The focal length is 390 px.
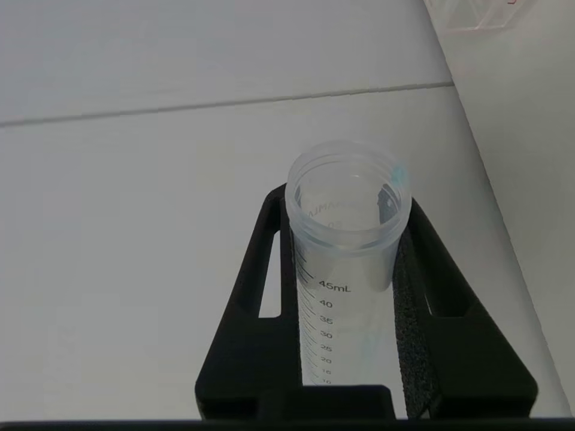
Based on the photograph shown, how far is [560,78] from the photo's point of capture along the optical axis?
285 millimetres

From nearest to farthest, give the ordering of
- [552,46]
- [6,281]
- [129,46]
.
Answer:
1. [552,46]
2. [6,281]
3. [129,46]

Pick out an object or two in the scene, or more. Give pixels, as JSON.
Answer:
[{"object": "clear test tube", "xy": [348, 252]}]

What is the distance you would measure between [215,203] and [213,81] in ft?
0.45

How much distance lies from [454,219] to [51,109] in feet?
1.36

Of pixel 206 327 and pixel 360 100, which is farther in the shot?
pixel 360 100

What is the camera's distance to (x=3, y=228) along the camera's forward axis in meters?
0.36

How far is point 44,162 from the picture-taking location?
378 millimetres

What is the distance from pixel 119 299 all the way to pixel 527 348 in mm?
364

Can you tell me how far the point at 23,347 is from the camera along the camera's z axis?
32.8 centimetres

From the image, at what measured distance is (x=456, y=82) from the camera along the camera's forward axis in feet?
1.35

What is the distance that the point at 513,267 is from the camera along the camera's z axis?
1.177 ft

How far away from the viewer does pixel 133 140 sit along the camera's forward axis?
387 millimetres

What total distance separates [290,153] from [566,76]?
0.24 metres

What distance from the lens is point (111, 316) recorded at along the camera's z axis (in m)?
0.34

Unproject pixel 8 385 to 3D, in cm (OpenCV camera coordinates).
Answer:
(-22.2, 13.5, 31.8)

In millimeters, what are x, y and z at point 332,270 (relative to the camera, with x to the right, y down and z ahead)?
(12, 15, 103)

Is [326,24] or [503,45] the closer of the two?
[503,45]
